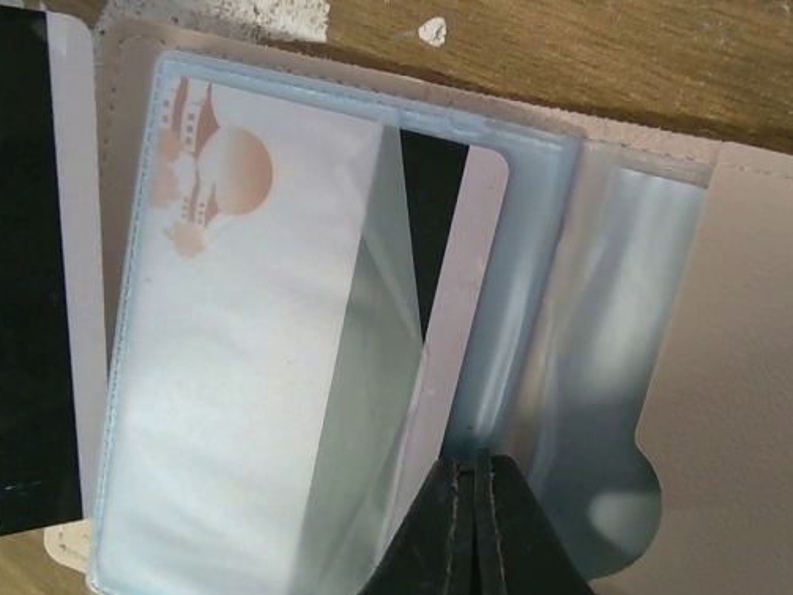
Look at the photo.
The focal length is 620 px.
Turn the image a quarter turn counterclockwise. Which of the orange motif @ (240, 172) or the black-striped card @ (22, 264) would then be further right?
the black-striped card

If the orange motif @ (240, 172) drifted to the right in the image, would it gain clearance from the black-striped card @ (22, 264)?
yes

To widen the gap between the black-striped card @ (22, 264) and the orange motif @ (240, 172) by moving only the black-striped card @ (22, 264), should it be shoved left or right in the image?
left

